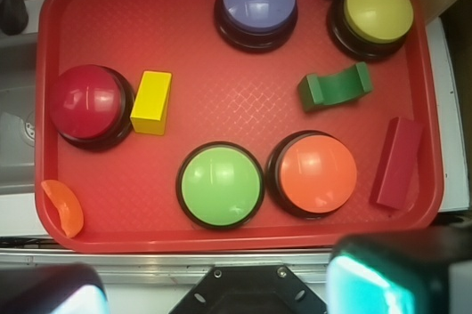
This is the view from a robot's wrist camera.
For the green block, the width is 1.2 inches.
The distance between the lens and the green block is 11.4 inches.
The length of the green block is about 2.7 inches.
